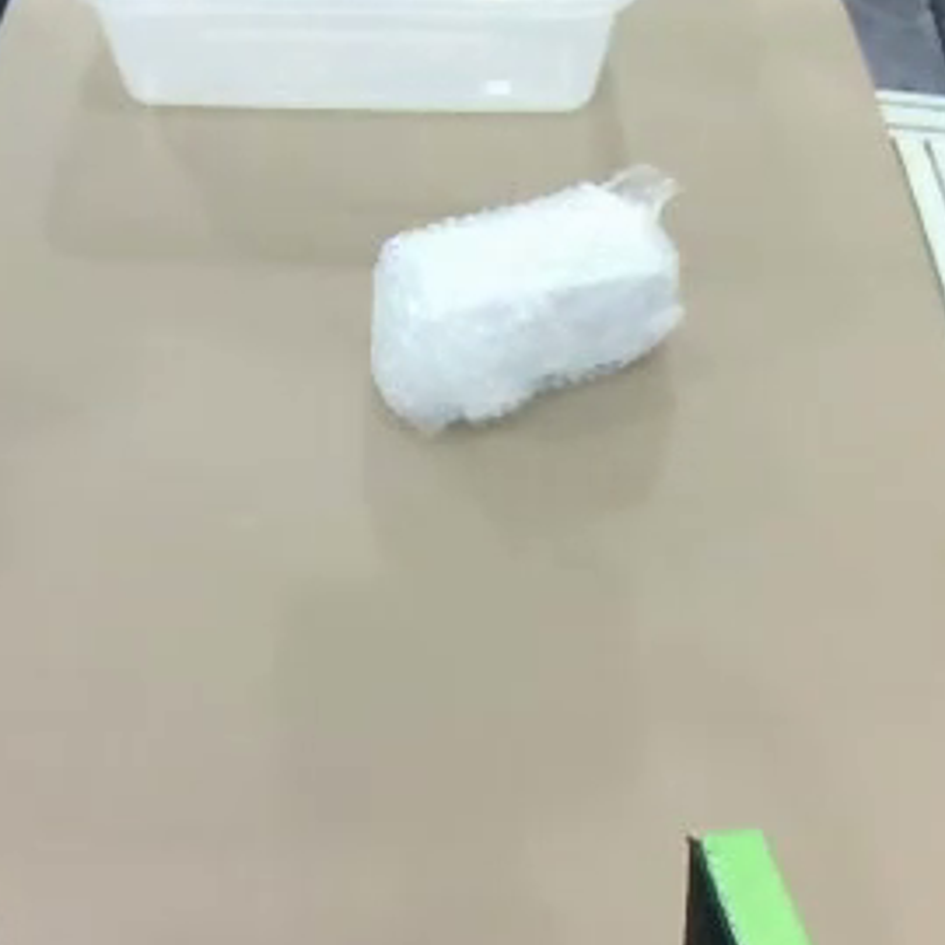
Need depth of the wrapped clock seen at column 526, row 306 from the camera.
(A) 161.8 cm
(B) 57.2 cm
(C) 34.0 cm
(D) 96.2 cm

(B)

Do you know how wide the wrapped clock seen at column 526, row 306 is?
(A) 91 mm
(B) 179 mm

(A)

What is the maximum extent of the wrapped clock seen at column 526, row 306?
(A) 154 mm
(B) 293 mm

(A)

